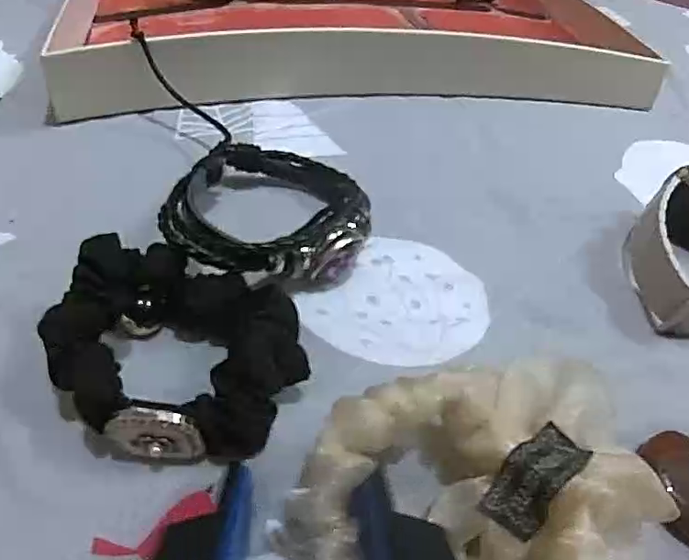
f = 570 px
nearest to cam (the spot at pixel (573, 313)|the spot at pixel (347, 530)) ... The spot at pixel (347, 530)
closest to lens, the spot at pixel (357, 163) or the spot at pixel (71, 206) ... The spot at pixel (71, 206)
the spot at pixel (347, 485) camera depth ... 10.6 cm
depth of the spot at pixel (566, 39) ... 35.8 cm
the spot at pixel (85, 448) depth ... 12.7 cm
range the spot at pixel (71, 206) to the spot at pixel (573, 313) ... 18.0 cm
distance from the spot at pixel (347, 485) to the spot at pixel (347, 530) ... 0.9 cm
